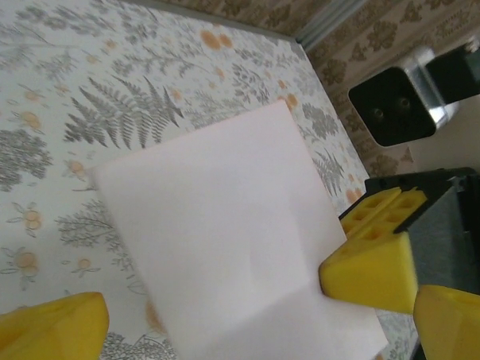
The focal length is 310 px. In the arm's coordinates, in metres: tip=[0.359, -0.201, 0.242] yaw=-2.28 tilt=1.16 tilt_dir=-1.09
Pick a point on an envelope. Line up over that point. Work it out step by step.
Envelope: at (222, 210)
Where the gripper would land: (210, 317)
Error right in the picture ≈ -0.007 m, ignoring height (the point only appears right of the landing spot because of the viewpoint)
Error up in the picture ≈ 0.035 m
Picture right, in the arm's axes = (cos(yaw), sin(yaw)) = (cos(-2.28), sin(-2.28)) = (-0.651, -0.759)
Picture up, in the arm's axes = (-sin(yaw), cos(yaw)) = (0.759, -0.651)
Move = error right * picture right + error up * picture up = -0.007 * (-0.651, -0.759) + 0.035 * (0.759, -0.651) = (0.031, -0.017) m
Target = tip + move = (0.359, -0.201) + (0.031, -0.017) = (0.390, -0.218) m
Length of the move = sqrt(0.031^2 + (-0.017)^2) = 0.035 m
Lined up before the move (within 0.02 m)? 0.035 >= 0.02, so no
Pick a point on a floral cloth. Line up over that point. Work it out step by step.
Floral cloth: at (102, 79)
Where the gripper would land: (210, 317)
Error right in the picture ≈ -0.050 m
Error up in the picture ≈ 0.278 m
Picture right, in the arm's axes = (cos(yaw), sin(yaw)) = (cos(-2.28), sin(-2.28)) = (-0.651, -0.759)
Picture up, in the arm's axes = (-sin(yaw), cos(yaw)) = (0.759, -0.651)
Move = error right * picture right + error up * picture up = -0.050 * (-0.651, -0.759) + 0.278 * (0.759, -0.651) = (0.244, -0.143) m
Target = tip + move = (0.359, -0.201) + (0.244, -0.143) = (0.603, -0.344) m
Length of the move = sqrt(0.244^2 + (-0.143)^2) = 0.283 m
Lined up before the move (within 0.02 m)? 0.283 >= 0.02, so no
